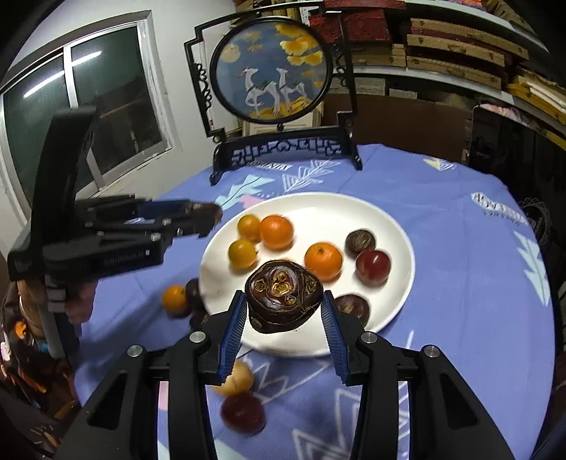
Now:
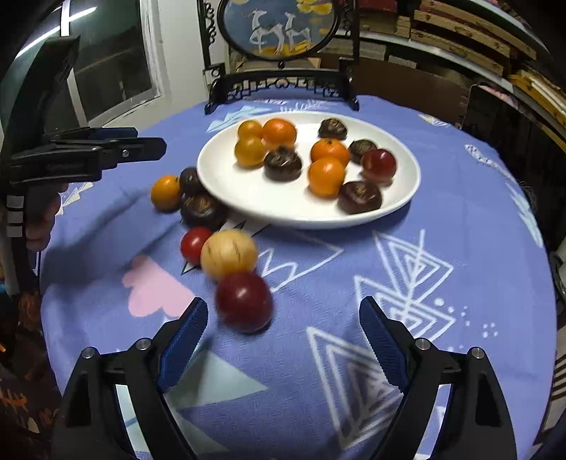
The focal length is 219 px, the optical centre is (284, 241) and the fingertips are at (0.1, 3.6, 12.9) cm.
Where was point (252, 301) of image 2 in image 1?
[247, 418]
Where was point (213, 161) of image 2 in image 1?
[215, 266]
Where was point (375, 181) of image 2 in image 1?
[368, 285]
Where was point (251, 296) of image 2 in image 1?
[247, 414]
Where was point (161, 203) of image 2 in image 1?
[171, 310]
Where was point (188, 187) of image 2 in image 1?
[193, 301]
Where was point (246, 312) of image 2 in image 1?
[243, 423]
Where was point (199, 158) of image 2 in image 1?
[201, 265]
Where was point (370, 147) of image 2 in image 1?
[366, 240]
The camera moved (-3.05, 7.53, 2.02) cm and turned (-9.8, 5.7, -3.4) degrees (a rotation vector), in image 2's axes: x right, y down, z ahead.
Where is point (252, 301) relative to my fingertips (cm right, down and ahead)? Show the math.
In image 1: (247, 418)
Lens distortion: too large to triangulate
Depth ≈ 11.6 cm
Right of the camera ≈ -1.8 cm
Down from the camera ≈ 3.3 cm
Offset = (right, down, depth) - fingertips = (-1.8, 3.3, 11.6) - (0.1, 3.6, 12.9) = (-1.9, -0.3, -1.3) cm
Would the fingertips close on that exact spot? yes
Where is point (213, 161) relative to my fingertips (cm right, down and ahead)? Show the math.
In image 1: (215, 266)
Lens distortion: too large to triangulate
Depth ≈ 23.7 cm
Right of the camera ≈ -8.4 cm
Down from the camera ≈ -9.4 cm
Offset = (right, down, depth) - fingertips = (-8.4, -9.4, 23.7) - (0.1, 3.6, 12.9) = (-8.5, -13.0, 10.8) cm
Would the fingertips close on that exact spot? no
